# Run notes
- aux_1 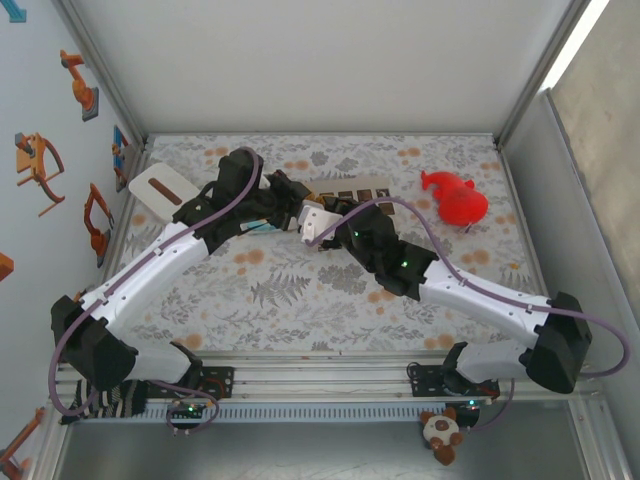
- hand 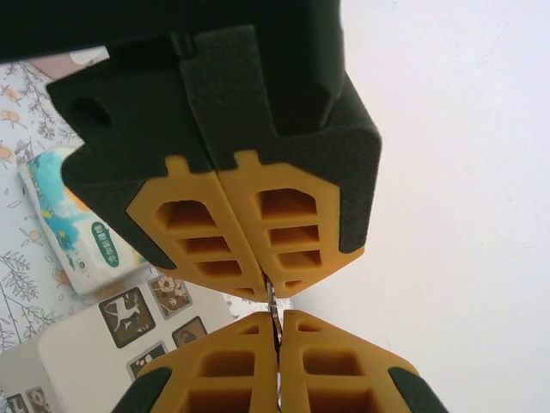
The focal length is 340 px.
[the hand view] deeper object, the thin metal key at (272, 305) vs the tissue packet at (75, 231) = The tissue packet
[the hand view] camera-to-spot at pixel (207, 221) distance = 71 mm
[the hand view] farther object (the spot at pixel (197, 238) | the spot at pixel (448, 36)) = The spot at pixel (448, 36)
